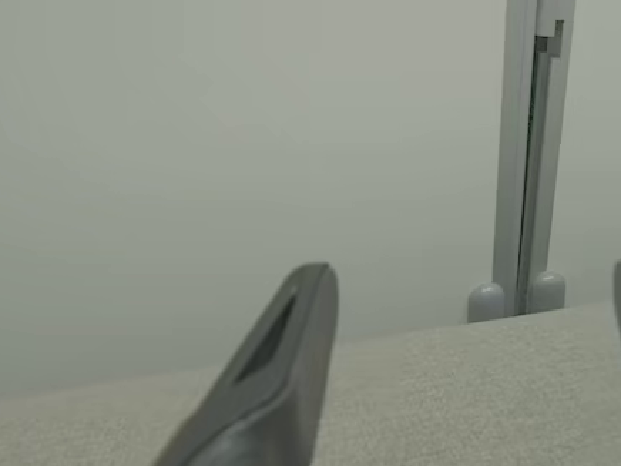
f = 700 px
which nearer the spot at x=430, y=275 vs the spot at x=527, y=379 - The spot at x=527, y=379.
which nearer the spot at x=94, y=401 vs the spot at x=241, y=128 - The spot at x=94, y=401.
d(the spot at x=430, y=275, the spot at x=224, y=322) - 201 millimetres.
